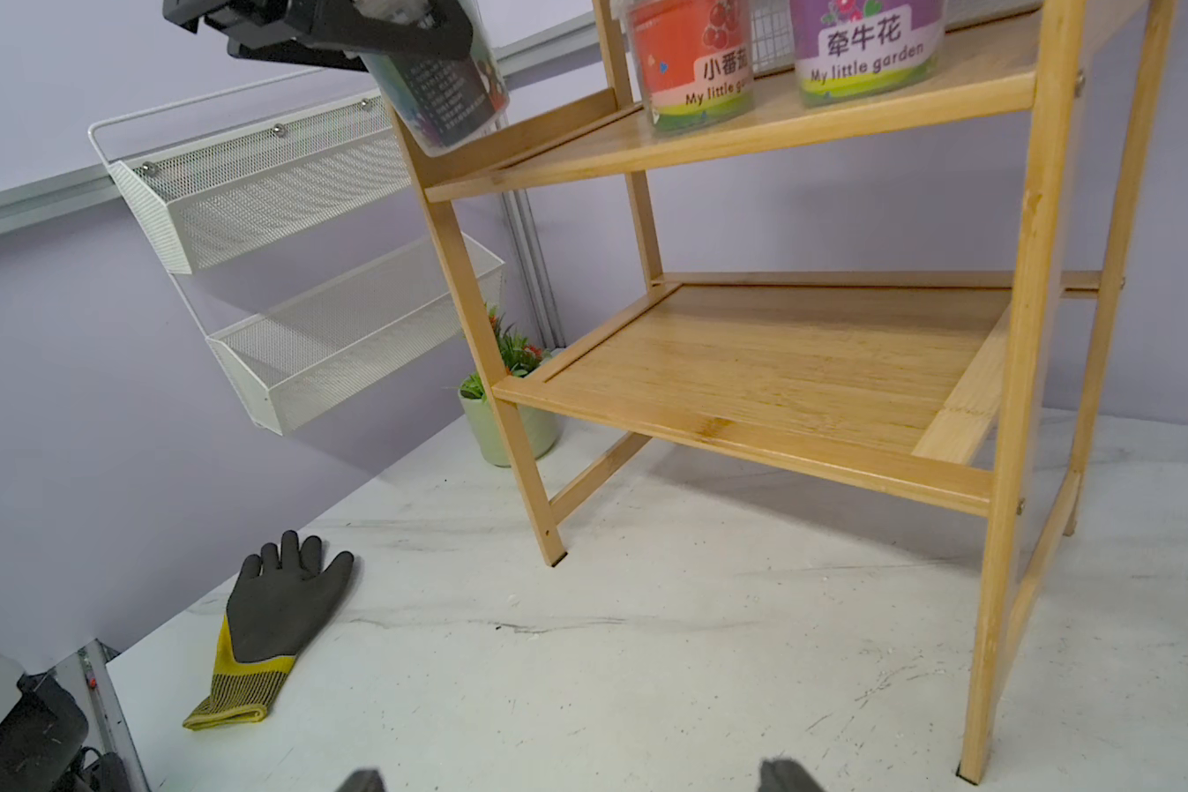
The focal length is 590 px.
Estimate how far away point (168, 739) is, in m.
0.509
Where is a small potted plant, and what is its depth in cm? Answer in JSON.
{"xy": [522, 354], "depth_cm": 68.0}
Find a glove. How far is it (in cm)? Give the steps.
Pixel: (281, 604)
Edges: (224, 724), (313, 536)
Size in the image = √((313 − 224)² + (724 − 536)²) = 208 px
Physical size ≈ 21.6 cm
Distance from the camera = focal length × physical size ÷ size in the image = 590 × 21.6 ÷ 208 = 61.3 cm
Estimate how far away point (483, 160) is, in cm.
42.2
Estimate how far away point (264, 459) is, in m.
0.749
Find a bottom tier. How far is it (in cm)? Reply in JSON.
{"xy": [846, 384], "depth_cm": 34.4}
